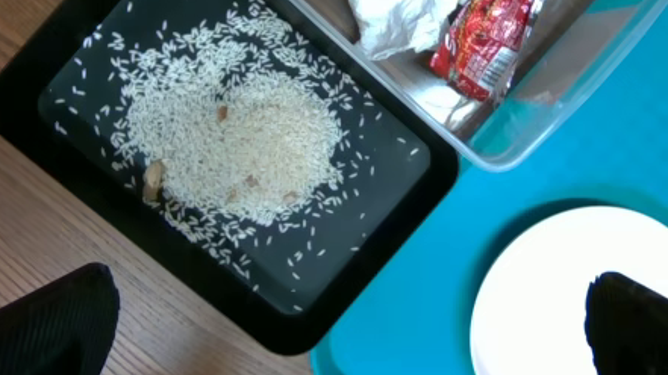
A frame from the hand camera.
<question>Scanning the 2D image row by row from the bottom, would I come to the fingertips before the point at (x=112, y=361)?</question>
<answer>no</answer>
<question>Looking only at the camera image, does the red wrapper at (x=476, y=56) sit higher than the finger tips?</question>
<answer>yes</answer>
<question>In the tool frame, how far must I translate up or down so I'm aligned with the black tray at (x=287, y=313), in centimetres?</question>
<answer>down: 21.9 cm</answer>
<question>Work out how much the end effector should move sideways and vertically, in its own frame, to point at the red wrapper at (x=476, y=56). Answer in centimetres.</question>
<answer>right: 8.3 cm; down: 3.9 cm</answer>
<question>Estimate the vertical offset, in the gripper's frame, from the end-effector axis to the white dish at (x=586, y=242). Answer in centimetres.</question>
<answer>down: 17.8 cm</answer>
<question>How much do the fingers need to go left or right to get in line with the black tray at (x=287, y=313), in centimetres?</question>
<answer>left: 5.0 cm</answer>
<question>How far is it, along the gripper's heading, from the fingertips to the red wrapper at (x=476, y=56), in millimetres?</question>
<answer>252 mm</answer>
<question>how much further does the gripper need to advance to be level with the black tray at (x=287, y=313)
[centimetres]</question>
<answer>19.3 cm</answer>
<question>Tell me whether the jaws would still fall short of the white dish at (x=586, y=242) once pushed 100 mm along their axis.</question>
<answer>yes</answer>
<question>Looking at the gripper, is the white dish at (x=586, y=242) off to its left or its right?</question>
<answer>right</answer>
